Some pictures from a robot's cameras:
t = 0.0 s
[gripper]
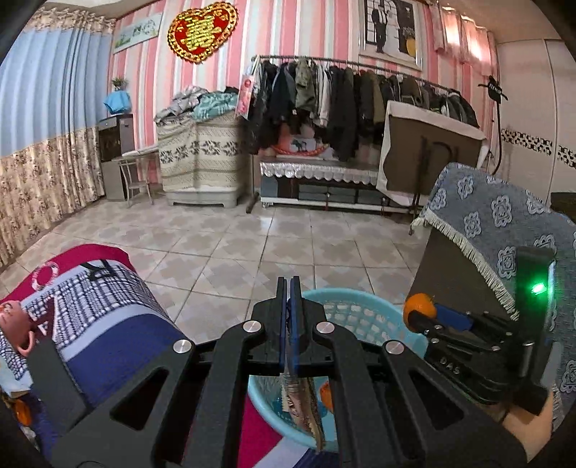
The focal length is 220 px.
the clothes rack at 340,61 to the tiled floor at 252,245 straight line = 1.70 meters
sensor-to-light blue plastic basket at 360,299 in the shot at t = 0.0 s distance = 0.33 meters
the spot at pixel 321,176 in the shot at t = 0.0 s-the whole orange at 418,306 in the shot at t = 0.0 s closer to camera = The whole orange at 418,306 in the shot at t = 0.0 s
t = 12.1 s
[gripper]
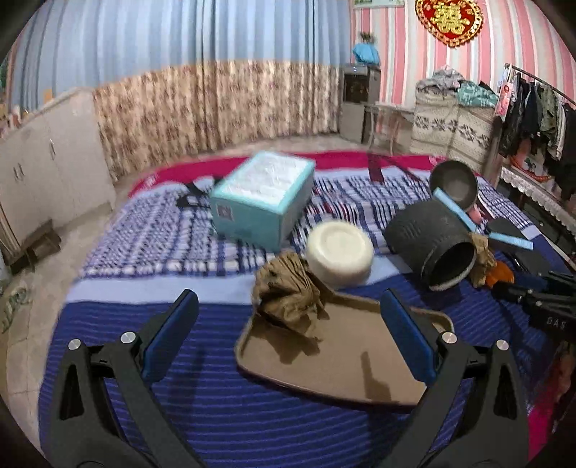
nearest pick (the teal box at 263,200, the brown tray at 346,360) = The brown tray
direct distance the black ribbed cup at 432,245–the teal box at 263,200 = 0.14 meters
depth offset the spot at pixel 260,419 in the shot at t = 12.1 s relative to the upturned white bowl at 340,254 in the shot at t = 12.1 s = -0.08 meters
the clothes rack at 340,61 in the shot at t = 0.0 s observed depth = 1.49 meters
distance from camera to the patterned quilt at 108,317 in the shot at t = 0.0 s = 0.22 meters
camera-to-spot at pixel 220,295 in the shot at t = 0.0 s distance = 0.98 meters
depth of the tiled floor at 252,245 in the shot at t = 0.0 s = 1.40 meters
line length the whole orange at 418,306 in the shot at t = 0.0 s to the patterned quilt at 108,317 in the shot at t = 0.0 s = 0.40 meters
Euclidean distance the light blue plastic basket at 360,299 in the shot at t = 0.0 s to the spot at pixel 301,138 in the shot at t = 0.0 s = 1.96 meters
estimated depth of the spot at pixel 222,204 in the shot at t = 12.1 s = 0.19 meters
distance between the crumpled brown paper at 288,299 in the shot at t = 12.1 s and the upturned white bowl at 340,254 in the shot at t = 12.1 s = 0.07 meters
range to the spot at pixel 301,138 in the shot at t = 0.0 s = 2.02 meters
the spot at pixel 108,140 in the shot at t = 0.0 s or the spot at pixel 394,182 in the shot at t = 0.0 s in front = The spot at pixel 394,182 in the shot at t = 0.0 s
